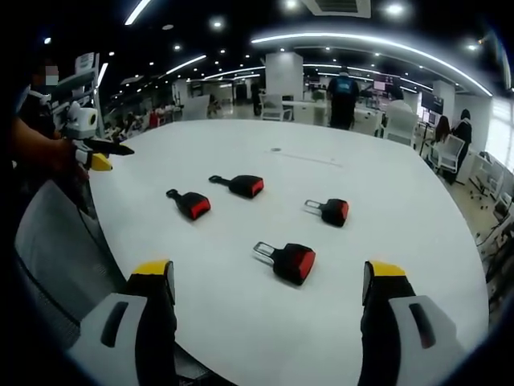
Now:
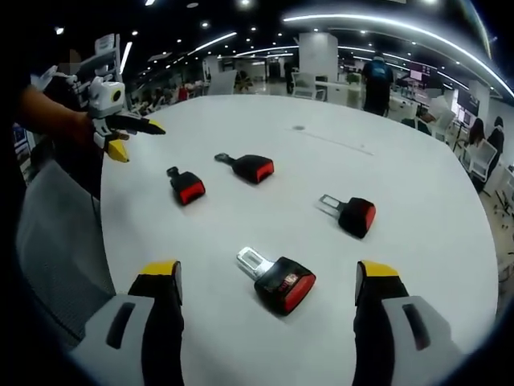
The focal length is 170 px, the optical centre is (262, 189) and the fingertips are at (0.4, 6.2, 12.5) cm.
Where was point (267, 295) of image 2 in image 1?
[283, 271]
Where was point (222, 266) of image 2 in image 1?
[241, 260]
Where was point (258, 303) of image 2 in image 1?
[275, 280]
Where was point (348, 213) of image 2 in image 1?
[328, 210]
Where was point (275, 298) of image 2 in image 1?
[291, 271]
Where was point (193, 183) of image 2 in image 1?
[199, 201]
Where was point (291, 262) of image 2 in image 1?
[295, 245]
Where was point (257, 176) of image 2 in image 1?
[252, 191]
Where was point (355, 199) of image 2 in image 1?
[331, 200]
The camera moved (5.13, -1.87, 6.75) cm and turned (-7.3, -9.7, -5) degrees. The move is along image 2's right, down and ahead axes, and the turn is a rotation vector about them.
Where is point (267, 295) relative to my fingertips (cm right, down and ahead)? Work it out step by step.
Same point in image 1: (283, 271)
Lens distortion: too large to triangulate
Depth by eye ≈ 14.2 cm
Right of the camera ≈ 0.5 cm
Down from the camera ≈ 10.2 cm
Offset = (right, down, depth) - fingertips = (0.5, 10.2, 14.2) - (0.4, 6.2, 12.5) = (0.1, 4.0, 1.7) cm
Between the fingers? no
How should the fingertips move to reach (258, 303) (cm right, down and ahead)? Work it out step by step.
Same point in image 1: (275, 280)
Lens distortion: too large to triangulate
Depth by eye ≈ 15.0 cm
Right of the camera ≈ -0.4 cm
Down from the camera ≈ 11.9 cm
Offset = (right, down, depth) - fingertips = (-0.4, 11.9, 15.0) - (0.4, 6.2, 12.5) = (-0.8, 5.7, 2.5) cm
Between the fingers? no
